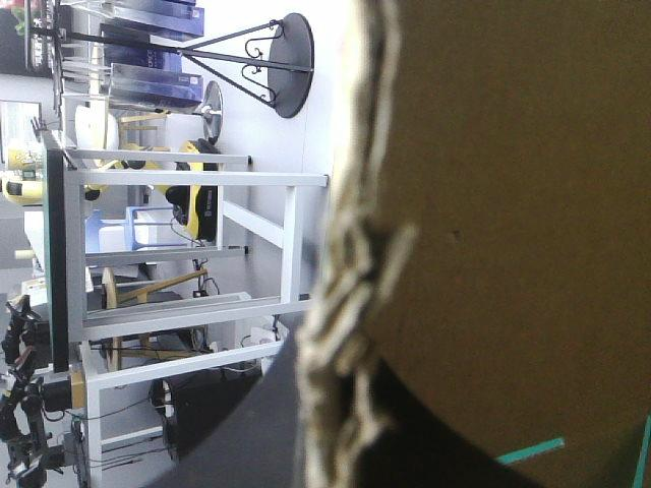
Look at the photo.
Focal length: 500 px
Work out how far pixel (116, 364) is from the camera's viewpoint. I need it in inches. 126.1 inches
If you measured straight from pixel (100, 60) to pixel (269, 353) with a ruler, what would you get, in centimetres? 152.9 centimetres
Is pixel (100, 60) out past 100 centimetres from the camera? yes
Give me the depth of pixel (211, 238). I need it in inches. 136.8 inches
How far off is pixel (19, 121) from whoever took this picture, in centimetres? 483.8 centimetres
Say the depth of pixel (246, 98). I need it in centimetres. 301.5 centimetres
